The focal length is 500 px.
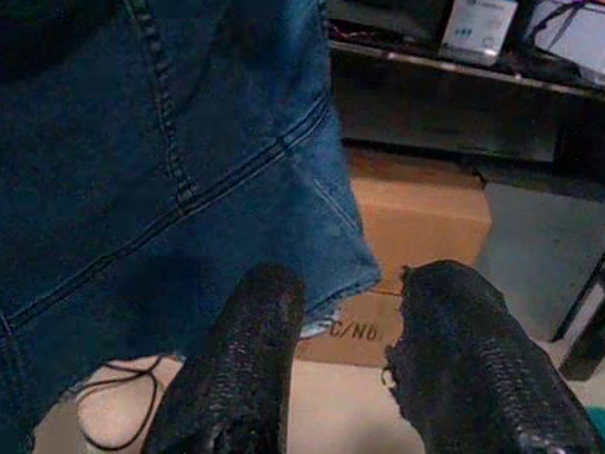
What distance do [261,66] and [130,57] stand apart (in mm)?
68

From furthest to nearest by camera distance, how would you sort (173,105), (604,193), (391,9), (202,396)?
(604,193), (391,9), (173,105), (202,396)

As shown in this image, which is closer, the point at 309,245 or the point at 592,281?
the point at 309,245

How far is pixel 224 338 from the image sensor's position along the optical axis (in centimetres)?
7.0

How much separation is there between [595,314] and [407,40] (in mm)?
773

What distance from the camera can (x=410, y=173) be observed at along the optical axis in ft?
3.120

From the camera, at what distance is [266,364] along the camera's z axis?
69 millimetres

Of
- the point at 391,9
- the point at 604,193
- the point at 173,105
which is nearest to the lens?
the point at 173,105

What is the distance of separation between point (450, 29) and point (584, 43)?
21.6 cm

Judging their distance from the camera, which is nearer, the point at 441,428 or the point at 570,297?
the point at 441,428

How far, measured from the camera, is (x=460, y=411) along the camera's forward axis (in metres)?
0.068

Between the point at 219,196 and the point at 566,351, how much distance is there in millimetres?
1198

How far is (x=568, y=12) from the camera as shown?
2.716 ft

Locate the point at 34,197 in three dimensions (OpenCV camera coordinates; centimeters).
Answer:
(-11.2, -1.2, 20.8)

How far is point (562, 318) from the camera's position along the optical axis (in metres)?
1.172

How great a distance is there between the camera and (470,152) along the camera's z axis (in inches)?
42.69

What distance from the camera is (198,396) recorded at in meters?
0.062

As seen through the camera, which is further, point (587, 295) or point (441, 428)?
point (587, 295)

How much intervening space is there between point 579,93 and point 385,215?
358 millimetres

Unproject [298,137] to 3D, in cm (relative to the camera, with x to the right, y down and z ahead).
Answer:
(-0.2, -5.0, 27.9)

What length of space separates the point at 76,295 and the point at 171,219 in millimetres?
59

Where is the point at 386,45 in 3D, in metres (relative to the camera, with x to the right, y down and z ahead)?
(0.123, -0.266, 0.722)

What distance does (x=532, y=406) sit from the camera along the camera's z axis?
59mm
